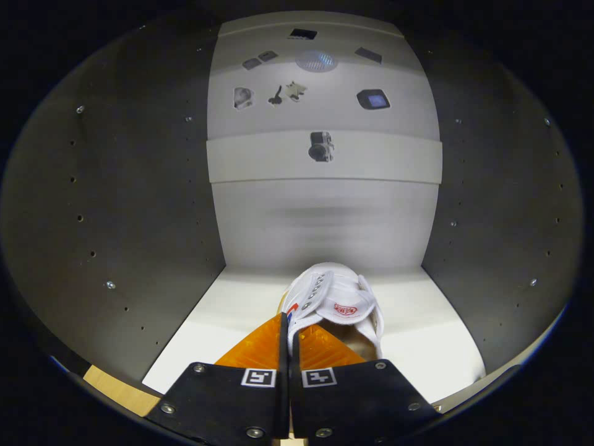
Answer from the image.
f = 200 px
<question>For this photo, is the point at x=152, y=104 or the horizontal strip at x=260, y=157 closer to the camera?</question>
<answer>The point at x=152, y=104 sits closer.</answer>
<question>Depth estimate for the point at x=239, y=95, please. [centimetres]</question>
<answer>It's 22.9 cm away.</answer>
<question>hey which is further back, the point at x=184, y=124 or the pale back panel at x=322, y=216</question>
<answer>The pale back panel at x=322, y=216, I'd say.</answer>
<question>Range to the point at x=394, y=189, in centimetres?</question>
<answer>It's roughly 25.3 cm from the lens.</answer>
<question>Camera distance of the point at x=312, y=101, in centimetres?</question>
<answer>Estimated at 22.7 cm.</answer>
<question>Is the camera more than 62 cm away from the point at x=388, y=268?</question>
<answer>nope</answer>
